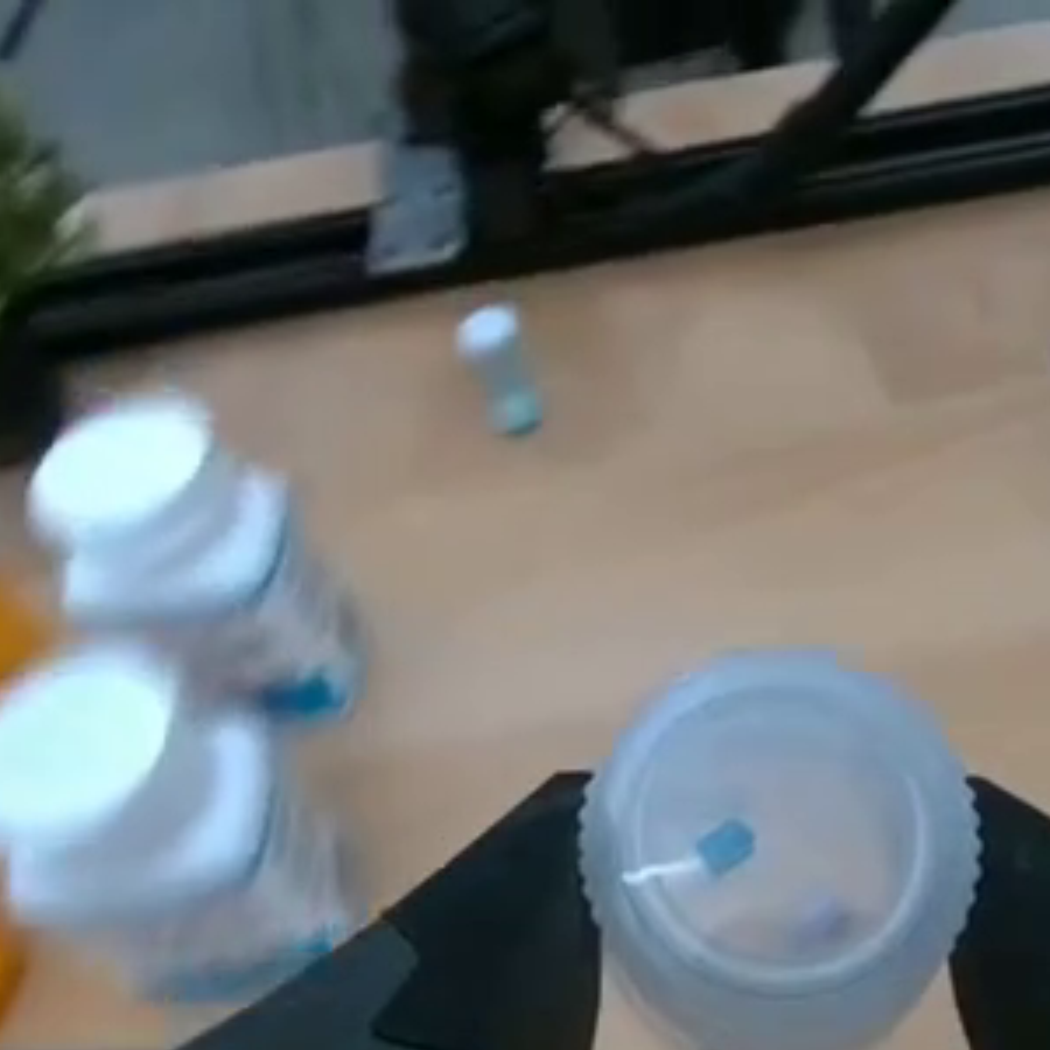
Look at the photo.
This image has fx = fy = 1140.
[INFO] the pale bottle at column 771, row 873 real width (millimetres): 33
